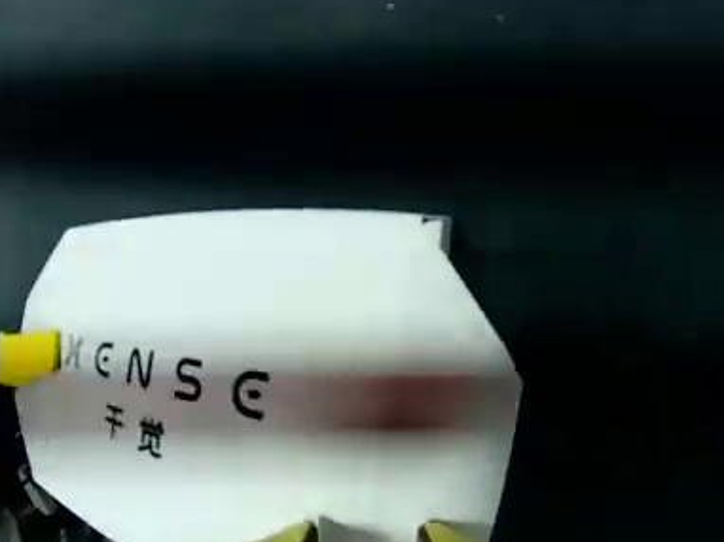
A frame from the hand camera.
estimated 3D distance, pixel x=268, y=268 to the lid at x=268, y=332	2cm
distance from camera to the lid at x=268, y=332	14cm
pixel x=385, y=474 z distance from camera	12cm
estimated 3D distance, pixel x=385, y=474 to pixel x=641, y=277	13cm
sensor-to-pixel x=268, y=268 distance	14cm
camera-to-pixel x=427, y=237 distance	13cm
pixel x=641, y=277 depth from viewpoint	13cm
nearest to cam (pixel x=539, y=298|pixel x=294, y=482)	pixel x=294, y=482
